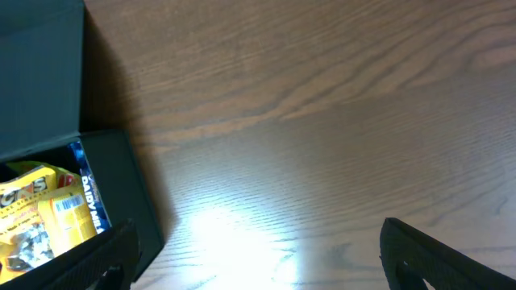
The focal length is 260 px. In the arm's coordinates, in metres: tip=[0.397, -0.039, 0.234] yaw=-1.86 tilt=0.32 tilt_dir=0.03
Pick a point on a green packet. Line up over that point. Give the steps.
Green packet: pixel (67, 178)
Where the gripper would land: (276, 147)
Error right in the picture ≈ -0.278 m
Error up in the picture ≈ -0.043 m
Picture right, in the arm's axes = (cos(yaw), sin(yaw)) = (cos(-1.86), sin(-1.86)) = (-0.285, -0.958)
Picture up, in the arm's axes = (-sin(yaw), cos(yaw)) = (0.958, -0.285)
Move = error right × picture right + error up × picture up = -0.278 × (-0.285, -0.958) + (-0.043) × (0.958, -0.285) = (0.038, 0.279) m
Target = tip + move = (0.397, -0.039) + (0.038, 0.279) = (0.435, 0.240) m
Length of the move = √(0.038² + 0.279²) = 0.282 m
Lined up to begin with (within 0.02 m)? 0.282 ≥ 0.02, so no
